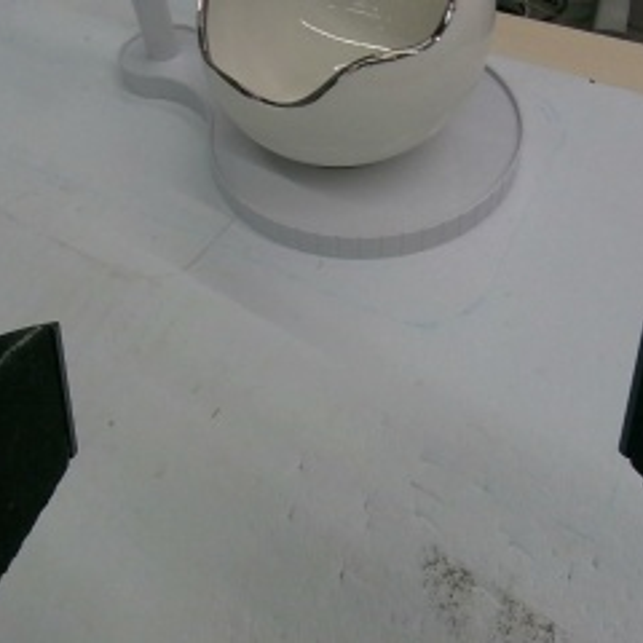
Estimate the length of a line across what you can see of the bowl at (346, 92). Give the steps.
True span ≈ 11.8 cm
Edge pixels: (210, 83), (478, 83)
Span in pixels = 478 - 210 = 268 px
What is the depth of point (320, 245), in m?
0.278
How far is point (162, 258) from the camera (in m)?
0.291
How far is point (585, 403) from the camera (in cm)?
23.2
